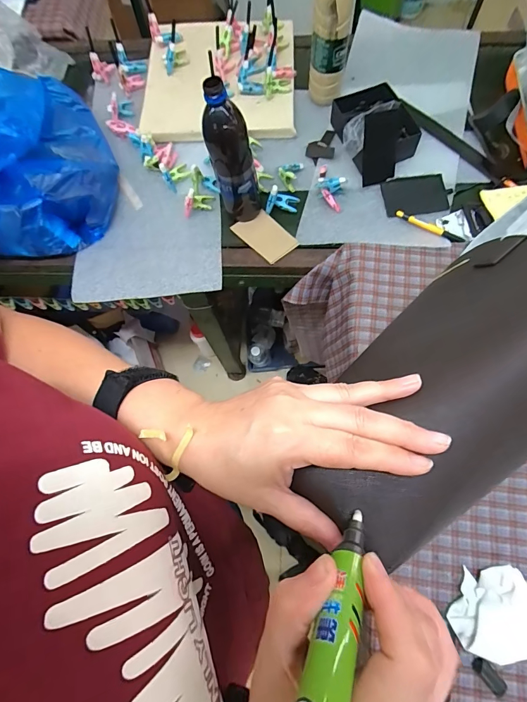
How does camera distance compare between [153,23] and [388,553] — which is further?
[153,23]

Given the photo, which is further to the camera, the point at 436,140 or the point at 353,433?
the point at 436,140

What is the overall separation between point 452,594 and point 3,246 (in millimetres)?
829

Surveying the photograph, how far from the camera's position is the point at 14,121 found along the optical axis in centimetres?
59.0

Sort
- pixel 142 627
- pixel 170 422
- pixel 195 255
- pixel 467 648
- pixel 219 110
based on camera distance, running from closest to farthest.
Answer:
pixel 142 627 → pixel 170 422 → pixel 467 648 → pixel 219 110 → pixel 195 255

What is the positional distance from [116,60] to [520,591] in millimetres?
1121

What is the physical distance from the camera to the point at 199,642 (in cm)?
18.4

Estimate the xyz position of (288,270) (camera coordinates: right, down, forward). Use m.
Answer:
(0.043, -0.136, 0.622)

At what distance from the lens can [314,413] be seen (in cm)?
19.8

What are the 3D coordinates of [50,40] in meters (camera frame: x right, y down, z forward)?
(-0.464, -0.677, 0.832)

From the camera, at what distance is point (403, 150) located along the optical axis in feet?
2.186

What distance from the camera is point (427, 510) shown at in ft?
0.644

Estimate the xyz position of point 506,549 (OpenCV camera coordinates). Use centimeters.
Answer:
(30.2, 24.8, 43.3)

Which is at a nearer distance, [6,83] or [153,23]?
[6,83]

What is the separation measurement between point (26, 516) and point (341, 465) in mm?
144

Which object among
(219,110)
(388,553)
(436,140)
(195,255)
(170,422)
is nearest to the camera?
(388,553)

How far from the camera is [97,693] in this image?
13.6 cm

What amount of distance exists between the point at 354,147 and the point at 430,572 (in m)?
0.647

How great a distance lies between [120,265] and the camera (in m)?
0.635

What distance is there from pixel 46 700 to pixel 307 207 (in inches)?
26.61

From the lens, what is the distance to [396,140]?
64.2 centimetres

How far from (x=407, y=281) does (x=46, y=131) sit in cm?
65.7

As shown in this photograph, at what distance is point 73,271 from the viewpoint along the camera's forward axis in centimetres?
64.1
